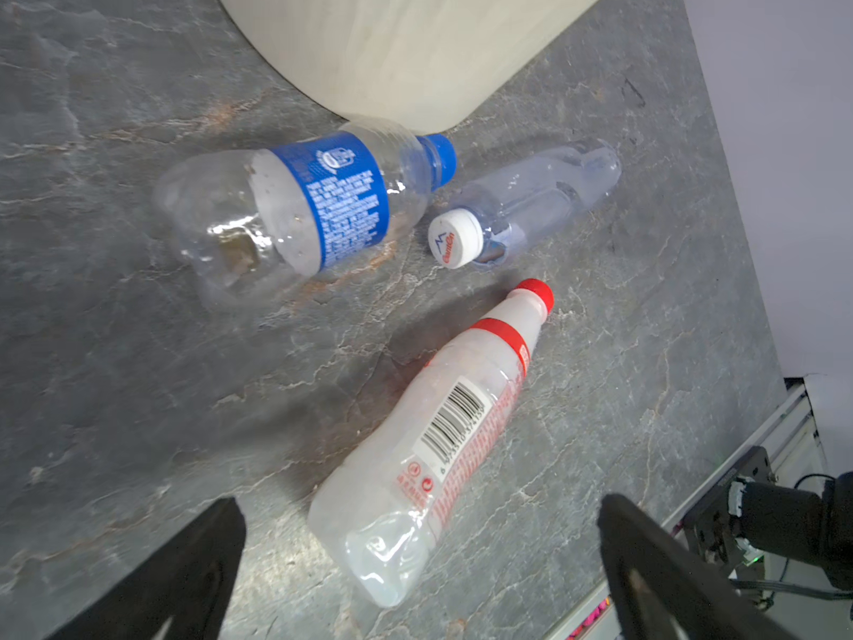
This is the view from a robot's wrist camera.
fingertips nearer the white cap or the blue-capped bottle at pixel (270, 214): The blue-capped bottle
